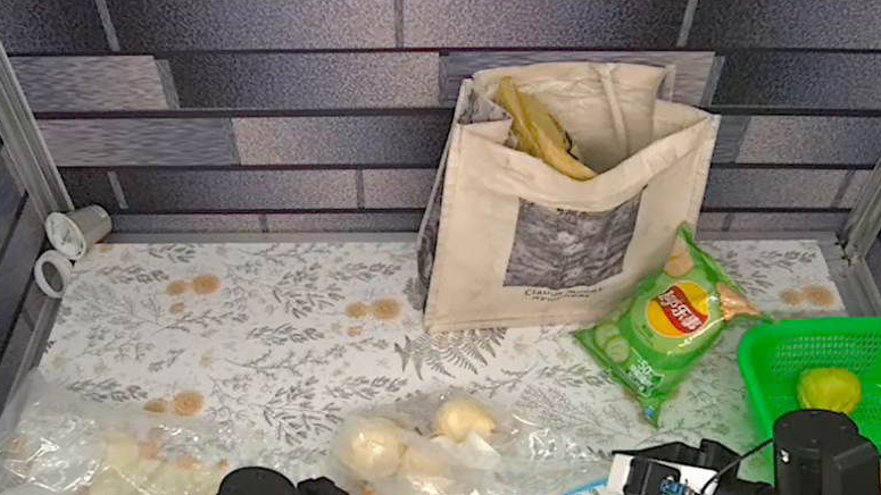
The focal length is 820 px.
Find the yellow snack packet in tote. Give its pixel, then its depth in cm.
(535, 127), 96.9 cm
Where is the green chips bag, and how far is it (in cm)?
(647, 345), 101.4 cm
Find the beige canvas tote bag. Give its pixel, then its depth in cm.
(549, 194), 91.1 cm
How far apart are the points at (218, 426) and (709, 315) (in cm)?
61.3
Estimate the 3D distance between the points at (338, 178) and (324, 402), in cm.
34.3
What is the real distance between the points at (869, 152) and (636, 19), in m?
0.418
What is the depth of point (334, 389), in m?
1.067
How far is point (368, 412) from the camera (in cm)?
104.6
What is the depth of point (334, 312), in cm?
114.8
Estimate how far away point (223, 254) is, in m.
1.217
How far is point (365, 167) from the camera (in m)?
1.175
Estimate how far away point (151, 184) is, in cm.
119.9
